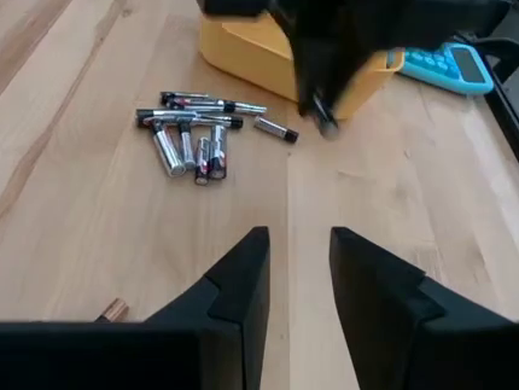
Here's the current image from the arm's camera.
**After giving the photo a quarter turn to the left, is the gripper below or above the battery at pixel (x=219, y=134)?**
above

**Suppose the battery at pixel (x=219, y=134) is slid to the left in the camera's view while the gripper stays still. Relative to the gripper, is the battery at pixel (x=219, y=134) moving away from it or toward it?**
away from it

